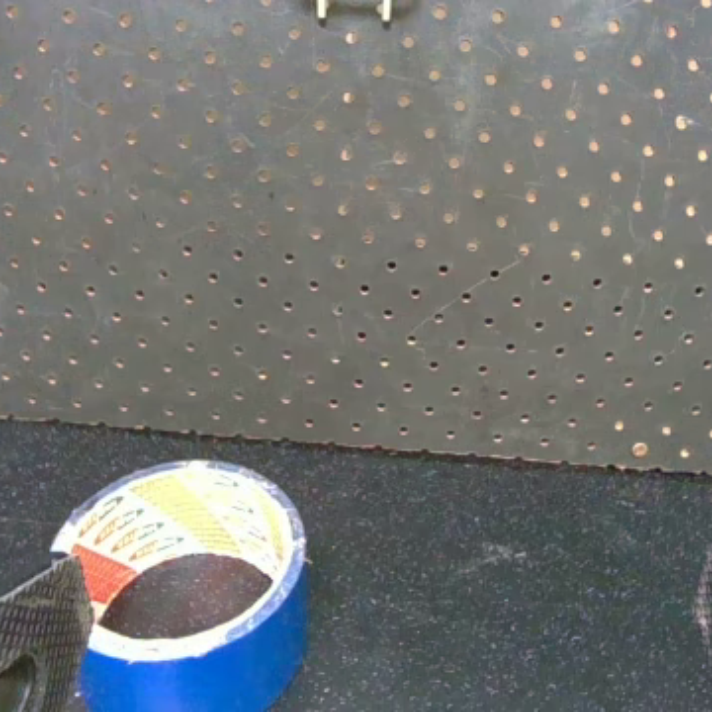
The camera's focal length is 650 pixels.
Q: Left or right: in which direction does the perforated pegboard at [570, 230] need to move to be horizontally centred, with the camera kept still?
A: left
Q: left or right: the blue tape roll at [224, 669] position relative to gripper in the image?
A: left
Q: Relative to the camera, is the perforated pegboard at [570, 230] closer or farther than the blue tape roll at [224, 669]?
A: farther
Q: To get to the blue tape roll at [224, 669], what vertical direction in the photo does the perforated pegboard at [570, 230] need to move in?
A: down
